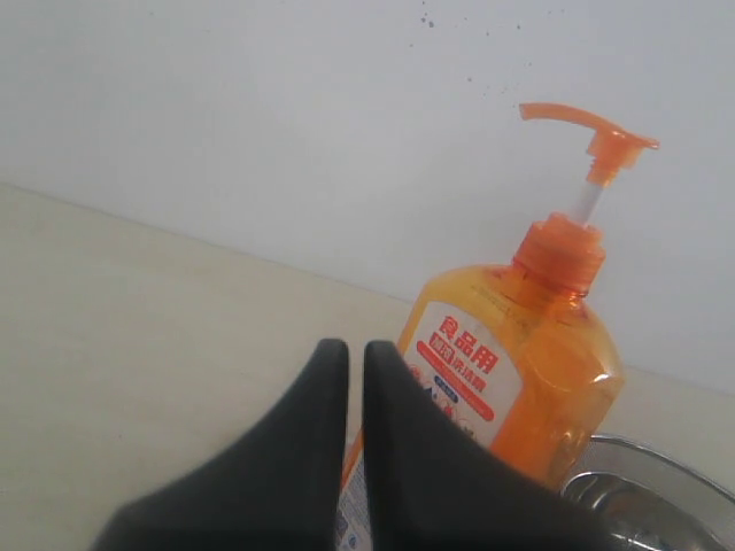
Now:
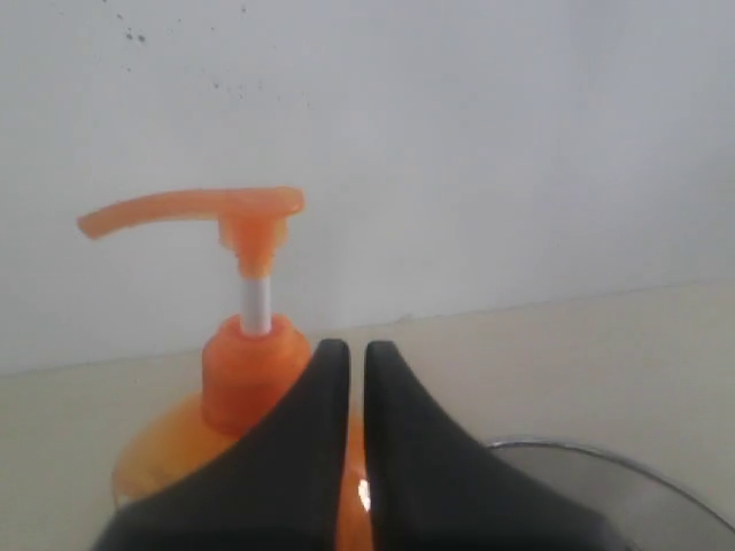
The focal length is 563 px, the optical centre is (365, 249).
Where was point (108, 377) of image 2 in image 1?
[290, 281]
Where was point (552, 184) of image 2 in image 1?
[727, 269]
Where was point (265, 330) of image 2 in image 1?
[584, 227]
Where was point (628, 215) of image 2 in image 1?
out of view
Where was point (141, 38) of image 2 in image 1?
[431, 24]
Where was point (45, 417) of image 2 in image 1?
[243, 289]
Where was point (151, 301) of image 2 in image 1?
[343, 234]
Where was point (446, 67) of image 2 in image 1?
[671, 127]
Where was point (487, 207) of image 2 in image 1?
[656, 267]
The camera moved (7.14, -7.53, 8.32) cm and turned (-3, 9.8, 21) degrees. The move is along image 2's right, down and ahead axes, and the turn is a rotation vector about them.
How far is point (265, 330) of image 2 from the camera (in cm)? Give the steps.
Same point in image 1: (584, 227)
Lens distortion: small
With the camera's turn undone = (584, 227) rotated by (3, -9.8, -21) degrees = (456, 143)
Disparity in x = 456 - 265 = 191 px
Pixels from centre = 456 - 365 = 91 px
Depth = (focal length · move right - pixels from centre · move ahead) / disparity = (563 · 7.14 - 91 · 8.32) / 191 = (4019.82 - 757.12) / 191 = 3262.7 / 191 = 17.1 cm
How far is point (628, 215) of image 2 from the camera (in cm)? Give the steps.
Same point in image 1: out of view, so can't triangulate
Depth by eye ≈ 77.8 cm
